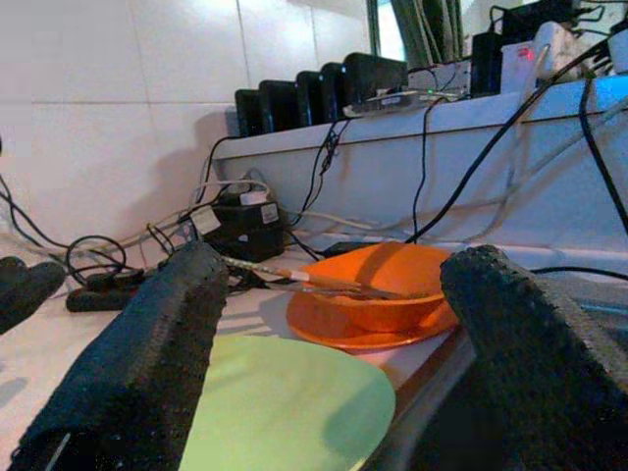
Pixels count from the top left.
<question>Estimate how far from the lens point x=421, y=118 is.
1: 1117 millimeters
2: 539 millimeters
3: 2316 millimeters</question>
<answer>2</answer>
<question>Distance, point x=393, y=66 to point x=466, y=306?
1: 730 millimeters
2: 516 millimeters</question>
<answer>1</answer>
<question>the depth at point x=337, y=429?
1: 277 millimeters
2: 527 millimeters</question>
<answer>1</answer>
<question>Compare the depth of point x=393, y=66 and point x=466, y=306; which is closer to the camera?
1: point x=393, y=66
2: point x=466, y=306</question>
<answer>2</answer>
